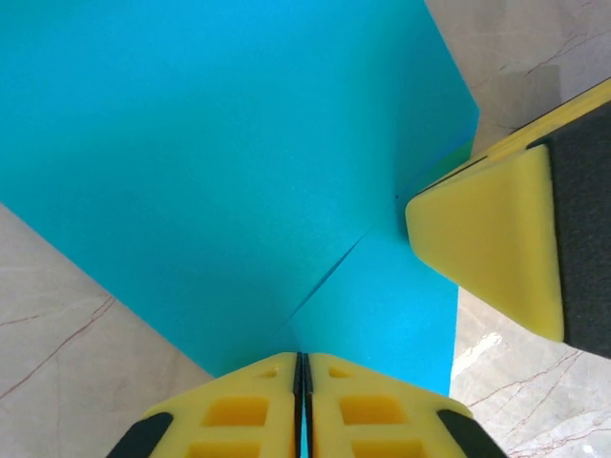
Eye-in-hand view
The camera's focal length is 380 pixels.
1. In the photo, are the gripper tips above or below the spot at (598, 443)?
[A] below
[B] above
[B] above
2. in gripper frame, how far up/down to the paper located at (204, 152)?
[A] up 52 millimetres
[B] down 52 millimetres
[A] up 52 millimetres
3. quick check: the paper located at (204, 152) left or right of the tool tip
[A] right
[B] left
[B] left
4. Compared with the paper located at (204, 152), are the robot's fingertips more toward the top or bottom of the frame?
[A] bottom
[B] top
[A] bottom
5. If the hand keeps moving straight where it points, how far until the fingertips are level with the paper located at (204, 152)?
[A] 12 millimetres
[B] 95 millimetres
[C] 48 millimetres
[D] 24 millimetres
[A] 12 millimetres
